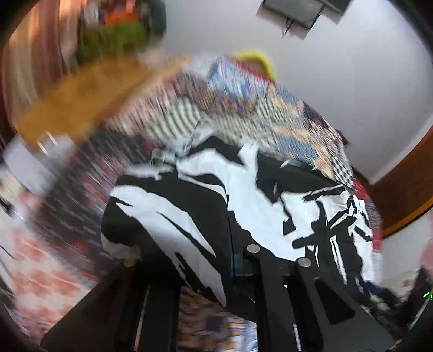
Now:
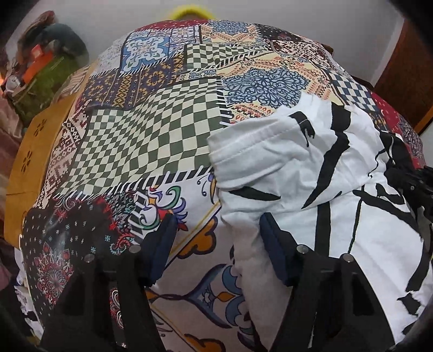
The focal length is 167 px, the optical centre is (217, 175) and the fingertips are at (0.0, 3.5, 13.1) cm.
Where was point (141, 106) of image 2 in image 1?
[219, 119]
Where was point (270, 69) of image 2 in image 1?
[301, 141]
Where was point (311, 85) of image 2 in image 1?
[320, 161]
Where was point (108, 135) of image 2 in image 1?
[190, 123]
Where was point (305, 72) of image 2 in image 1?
[320, 151]
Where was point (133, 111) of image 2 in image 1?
[212, 119]
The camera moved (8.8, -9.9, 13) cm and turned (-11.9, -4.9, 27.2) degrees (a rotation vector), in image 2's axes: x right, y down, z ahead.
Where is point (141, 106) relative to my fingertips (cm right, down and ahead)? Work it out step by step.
Same point in image 1: (219, 119)
Lens distortion: too large to triangulate
Depth by eye ≈ 26.3 cm
Right of the camera ≈ -13.8 cm
Down from the camera ≈ -12.5 cm
Offset = (right, down, depth) - fingertips = (-13.8, -12.5, 26.3) - (0.0, 3.5, 13.1) = (-13.8, -16.0, 13.2) cm
Between the fingers? no
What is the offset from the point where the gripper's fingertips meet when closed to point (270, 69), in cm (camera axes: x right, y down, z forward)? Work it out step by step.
Same point in image 1: (301, 141)
Lens distortion: too large to triangulate
Depth by eye ≈ 21.9 cm
Right of the camera ≈ 8.5 cm
Down from the camera ≈ -16.9 cm
Offset = (right, down, depth) - fingertips = (8.5, -16.9, 21.9) - (0.0, 3.5, 13.1) = (8.5, -20.4, 8.8) cm
Between the fingers? no
